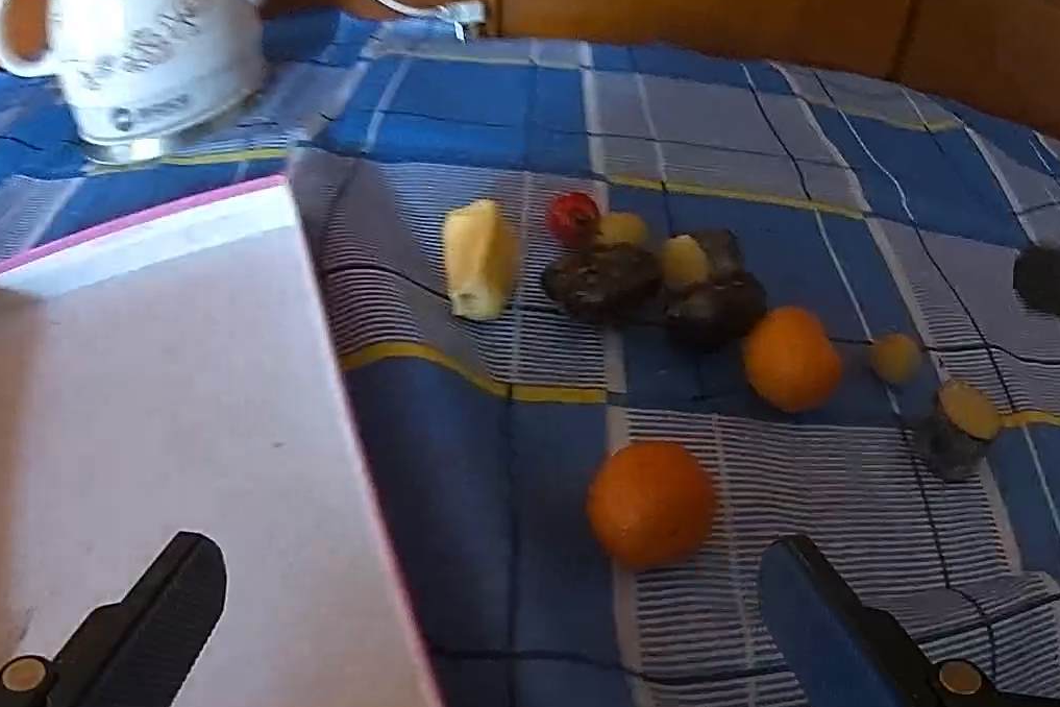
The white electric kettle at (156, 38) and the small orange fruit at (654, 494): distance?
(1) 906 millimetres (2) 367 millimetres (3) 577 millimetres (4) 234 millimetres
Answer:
2
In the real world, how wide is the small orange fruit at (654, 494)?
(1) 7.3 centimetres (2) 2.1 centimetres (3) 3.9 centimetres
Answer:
3
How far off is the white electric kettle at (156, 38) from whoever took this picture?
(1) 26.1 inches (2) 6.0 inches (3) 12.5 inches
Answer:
3
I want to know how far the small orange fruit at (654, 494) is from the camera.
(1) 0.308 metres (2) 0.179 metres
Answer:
2
